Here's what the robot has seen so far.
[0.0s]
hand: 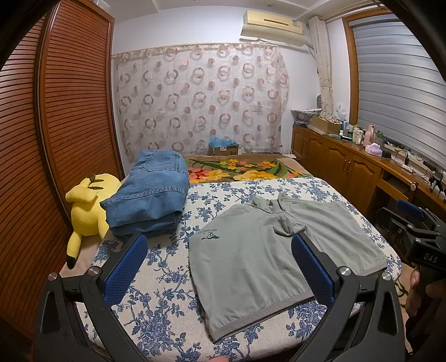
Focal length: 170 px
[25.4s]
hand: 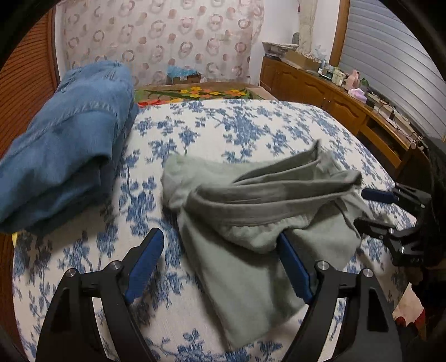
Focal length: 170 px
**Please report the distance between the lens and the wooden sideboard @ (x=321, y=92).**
1.12 meters

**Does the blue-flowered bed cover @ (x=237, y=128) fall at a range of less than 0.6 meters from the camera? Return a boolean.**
true

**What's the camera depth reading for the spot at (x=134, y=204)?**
0.15 meters

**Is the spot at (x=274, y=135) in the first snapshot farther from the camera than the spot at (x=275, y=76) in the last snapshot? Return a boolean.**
true

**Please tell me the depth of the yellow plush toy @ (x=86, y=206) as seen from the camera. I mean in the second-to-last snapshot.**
0.51 meters

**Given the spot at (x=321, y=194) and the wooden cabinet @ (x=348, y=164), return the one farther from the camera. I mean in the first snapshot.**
the wooden cabinet @ (x=348, y=164)

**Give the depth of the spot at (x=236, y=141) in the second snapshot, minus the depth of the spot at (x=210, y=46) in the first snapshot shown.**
-1.32 meters

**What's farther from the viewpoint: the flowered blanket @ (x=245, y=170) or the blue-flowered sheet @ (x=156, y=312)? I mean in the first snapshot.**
the flowered blanket

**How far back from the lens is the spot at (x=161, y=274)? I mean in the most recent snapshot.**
0.11 meters

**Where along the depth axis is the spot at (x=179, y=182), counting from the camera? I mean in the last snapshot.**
0.14 meters

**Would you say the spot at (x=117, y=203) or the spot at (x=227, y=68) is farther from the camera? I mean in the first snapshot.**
the spot at (x=227, y=68)

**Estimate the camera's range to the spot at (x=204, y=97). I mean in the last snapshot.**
0.95 meters

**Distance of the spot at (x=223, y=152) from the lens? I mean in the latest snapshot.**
0.21 meters

